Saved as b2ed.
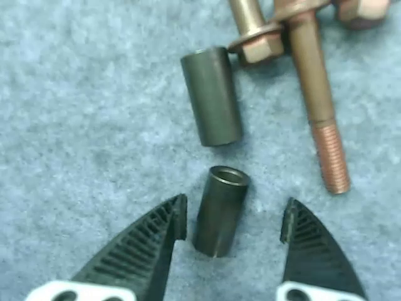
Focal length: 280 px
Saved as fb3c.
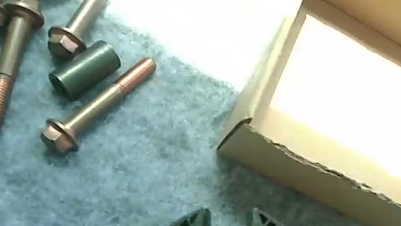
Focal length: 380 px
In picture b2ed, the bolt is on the right.
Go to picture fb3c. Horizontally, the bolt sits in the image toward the left.
